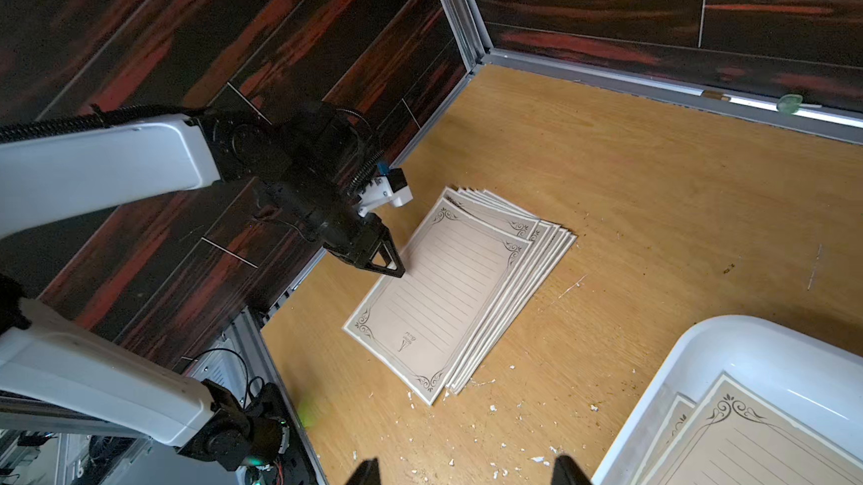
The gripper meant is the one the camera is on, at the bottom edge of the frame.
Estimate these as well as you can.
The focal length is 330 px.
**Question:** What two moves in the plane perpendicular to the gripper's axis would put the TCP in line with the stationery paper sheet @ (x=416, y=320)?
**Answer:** 2.6 inches to the left, then 7.3 inches down

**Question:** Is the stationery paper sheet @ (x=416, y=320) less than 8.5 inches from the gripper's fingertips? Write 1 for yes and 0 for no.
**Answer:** 0

